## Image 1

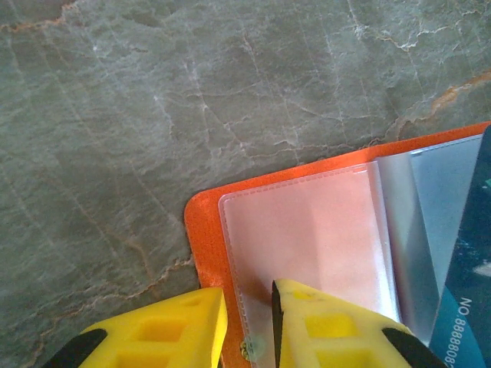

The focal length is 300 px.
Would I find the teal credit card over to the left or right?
right
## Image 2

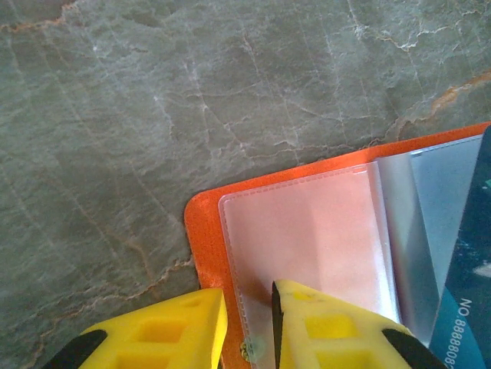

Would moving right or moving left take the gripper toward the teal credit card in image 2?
right
